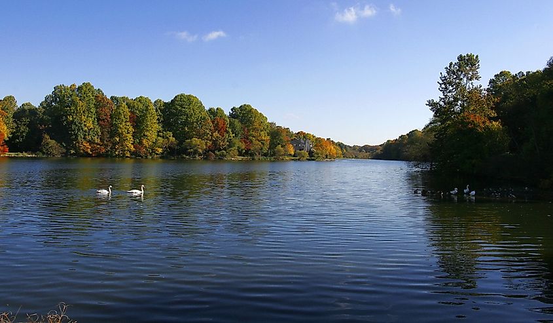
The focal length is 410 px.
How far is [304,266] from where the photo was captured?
10.9 metres

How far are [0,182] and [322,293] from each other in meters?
32.7

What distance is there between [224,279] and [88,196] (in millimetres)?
18855

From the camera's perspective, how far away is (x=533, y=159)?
114 feet

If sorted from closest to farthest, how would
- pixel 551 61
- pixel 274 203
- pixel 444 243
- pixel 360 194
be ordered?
pixel 444 243, pixel 274 203, pixel 360 194, pixel 551 61

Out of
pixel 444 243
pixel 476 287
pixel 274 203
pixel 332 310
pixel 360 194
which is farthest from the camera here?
pixel 360 194

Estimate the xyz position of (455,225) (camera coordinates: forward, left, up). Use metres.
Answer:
(17.94, -7.79, -2.80)

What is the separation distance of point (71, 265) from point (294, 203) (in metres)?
15.7

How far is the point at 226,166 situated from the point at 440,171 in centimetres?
3586

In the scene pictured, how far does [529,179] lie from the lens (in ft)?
120

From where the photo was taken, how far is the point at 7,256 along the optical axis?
37.2ft

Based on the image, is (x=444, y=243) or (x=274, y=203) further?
(x=274, y=203)

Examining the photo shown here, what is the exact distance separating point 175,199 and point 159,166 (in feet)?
134

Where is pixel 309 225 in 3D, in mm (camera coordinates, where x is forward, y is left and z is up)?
(17391, -1384, -2684)

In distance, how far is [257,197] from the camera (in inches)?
1101

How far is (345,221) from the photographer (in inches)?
724

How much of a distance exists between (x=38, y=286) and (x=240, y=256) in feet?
16.6

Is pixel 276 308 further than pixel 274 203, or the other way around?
pixel 274 203

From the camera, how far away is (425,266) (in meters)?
11.0

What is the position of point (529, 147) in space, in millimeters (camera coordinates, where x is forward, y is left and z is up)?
(35625, -21880, 1247)

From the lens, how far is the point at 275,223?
1780 cm

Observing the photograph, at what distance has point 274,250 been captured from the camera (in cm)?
1266

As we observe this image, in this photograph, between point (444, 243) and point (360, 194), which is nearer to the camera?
point (444, 243)
